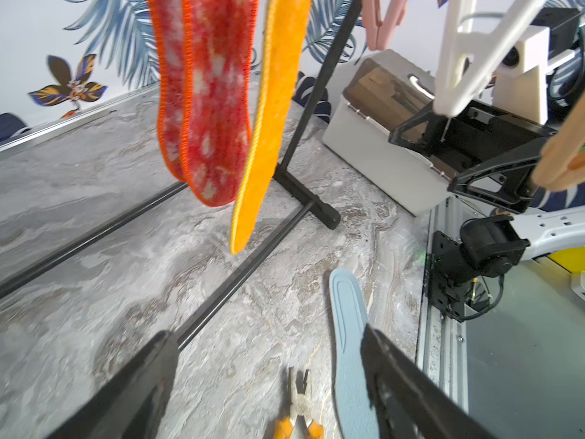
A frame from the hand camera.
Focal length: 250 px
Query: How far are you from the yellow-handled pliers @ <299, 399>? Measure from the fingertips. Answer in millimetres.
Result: 287 mm
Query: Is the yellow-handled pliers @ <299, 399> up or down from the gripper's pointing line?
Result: Down
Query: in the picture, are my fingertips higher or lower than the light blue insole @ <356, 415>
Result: Higher
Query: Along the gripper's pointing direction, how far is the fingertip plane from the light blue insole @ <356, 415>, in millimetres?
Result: 116 mm
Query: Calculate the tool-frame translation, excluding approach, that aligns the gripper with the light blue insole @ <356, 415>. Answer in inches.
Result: Right: 4.5 in / down: 11.8 in
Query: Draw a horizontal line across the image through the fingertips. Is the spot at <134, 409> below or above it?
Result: Below
